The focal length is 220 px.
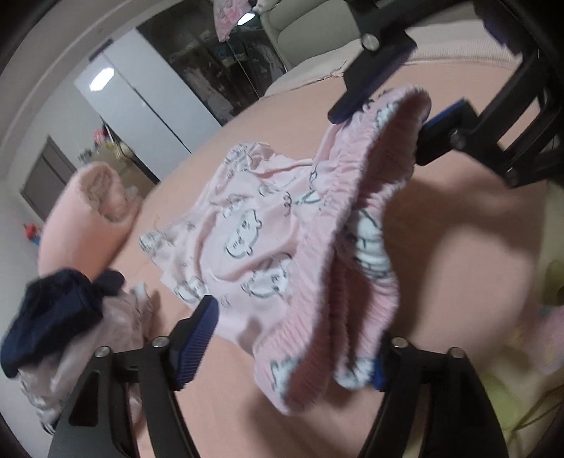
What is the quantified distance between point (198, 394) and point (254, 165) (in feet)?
0.86

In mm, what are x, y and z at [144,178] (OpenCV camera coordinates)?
(-1268, -599, 1711)

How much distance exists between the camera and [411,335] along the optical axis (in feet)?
0.29

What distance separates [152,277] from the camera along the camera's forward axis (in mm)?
319

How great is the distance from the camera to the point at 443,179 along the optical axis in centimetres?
12.9

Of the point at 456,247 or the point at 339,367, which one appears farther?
the point at 456,247

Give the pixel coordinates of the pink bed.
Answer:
(268, 116)

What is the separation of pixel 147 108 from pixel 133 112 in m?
0.13

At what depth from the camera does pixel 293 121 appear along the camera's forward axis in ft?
1.38

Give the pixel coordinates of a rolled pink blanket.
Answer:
[88,215]

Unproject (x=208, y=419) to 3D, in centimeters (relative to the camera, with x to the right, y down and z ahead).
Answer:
(-5.0, 12.6, 11.1)

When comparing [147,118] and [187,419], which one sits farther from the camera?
[147,118]

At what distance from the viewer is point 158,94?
4.536ft

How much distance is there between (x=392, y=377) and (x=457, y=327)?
2.00 inches

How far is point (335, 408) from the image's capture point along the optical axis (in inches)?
3.33

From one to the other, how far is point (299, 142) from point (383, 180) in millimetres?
279

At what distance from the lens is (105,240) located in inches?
25.07

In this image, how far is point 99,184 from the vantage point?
0.79 meters

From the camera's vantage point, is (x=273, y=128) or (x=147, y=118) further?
(x=147, y=118)
